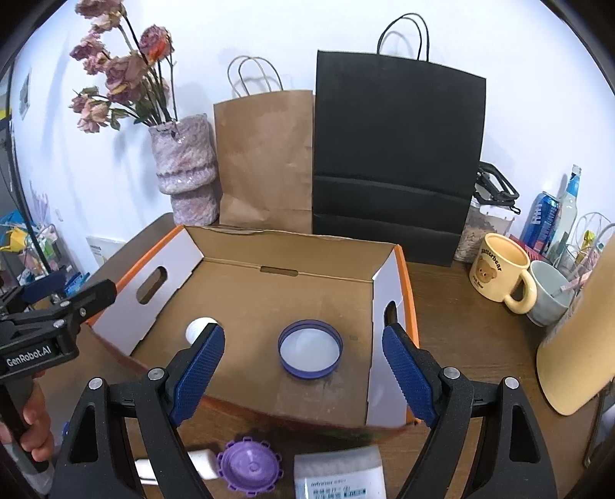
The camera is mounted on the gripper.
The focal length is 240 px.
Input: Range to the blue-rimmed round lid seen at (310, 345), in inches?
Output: I'd estimate 9.7 inches.
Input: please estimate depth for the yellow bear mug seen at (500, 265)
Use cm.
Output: About 25.8 centimetres from the camera.
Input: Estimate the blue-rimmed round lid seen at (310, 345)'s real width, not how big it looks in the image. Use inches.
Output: 2.7 inches wide.
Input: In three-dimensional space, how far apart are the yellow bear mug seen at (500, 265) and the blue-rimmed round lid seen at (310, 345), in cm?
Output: I'd say 29.5 centimetres.
